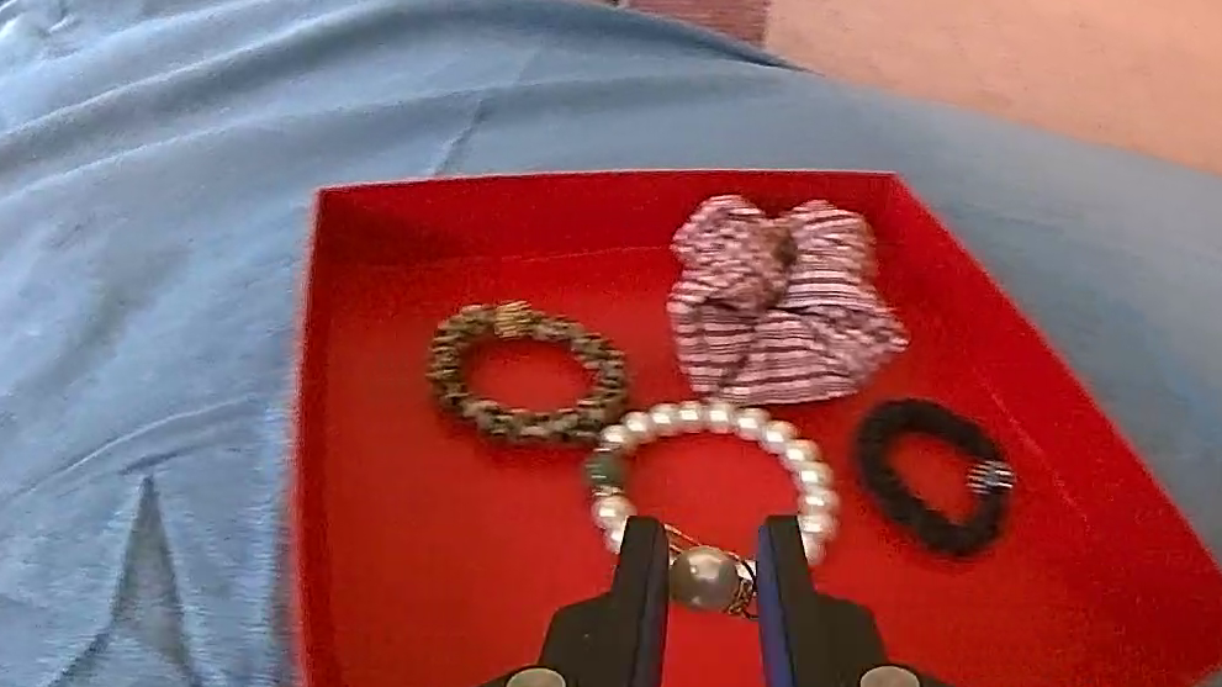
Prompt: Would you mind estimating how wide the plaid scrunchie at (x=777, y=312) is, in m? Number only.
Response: 0.068

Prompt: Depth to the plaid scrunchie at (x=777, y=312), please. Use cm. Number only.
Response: 24.6

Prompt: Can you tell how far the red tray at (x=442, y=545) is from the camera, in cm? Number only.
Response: 18.3

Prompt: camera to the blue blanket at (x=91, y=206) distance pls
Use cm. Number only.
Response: 23.4

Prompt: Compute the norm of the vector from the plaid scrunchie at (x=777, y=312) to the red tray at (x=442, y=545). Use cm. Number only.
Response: 12.7

